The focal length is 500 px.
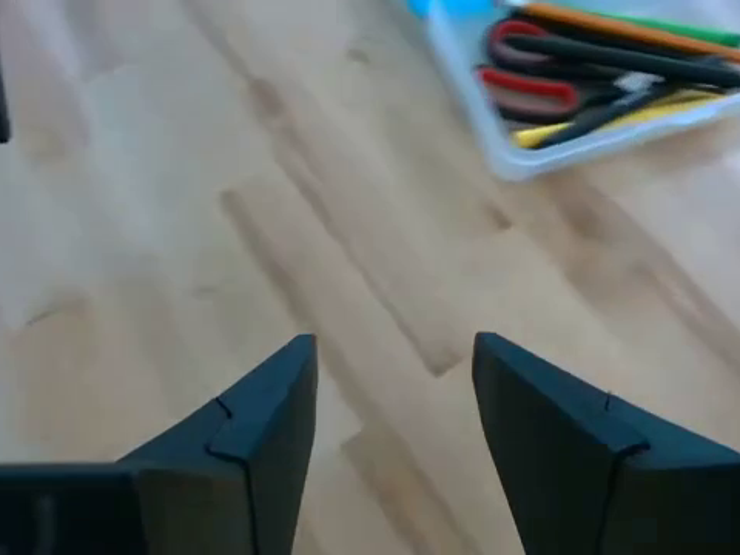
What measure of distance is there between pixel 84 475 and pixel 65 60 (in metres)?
0.387

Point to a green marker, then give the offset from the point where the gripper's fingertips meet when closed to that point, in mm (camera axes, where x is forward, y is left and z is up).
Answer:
[669,28], offset (203, -178, 173)

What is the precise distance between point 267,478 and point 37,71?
37.5 centimetres

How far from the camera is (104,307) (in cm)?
26.6

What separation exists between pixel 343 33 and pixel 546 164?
0.560 feet

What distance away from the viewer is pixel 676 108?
29.8cm

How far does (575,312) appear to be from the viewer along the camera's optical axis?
0.265m

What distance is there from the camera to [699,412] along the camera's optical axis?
24.6 centimetres

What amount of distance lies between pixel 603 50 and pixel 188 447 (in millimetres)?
334

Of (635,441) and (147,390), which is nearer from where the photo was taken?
(635,441)

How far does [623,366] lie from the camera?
0.255 metres

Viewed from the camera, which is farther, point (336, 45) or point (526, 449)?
point (336, 45)

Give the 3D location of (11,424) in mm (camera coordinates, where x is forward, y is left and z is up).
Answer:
(243, 178, -73)

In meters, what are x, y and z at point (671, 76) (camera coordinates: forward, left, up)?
(0.303, -0.181, 0.121)

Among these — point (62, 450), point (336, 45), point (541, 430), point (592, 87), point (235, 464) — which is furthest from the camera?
point (336, 45)

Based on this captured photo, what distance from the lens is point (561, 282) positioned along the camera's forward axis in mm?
272

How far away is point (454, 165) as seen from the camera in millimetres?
300

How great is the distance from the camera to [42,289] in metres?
0.270
